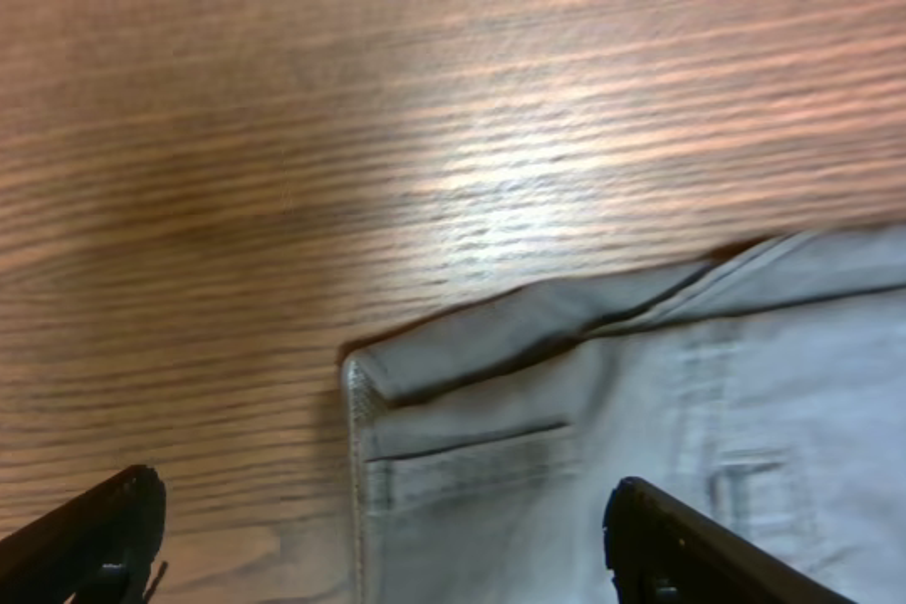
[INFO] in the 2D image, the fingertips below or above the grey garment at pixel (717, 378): below
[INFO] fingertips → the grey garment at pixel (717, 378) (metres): 0.111
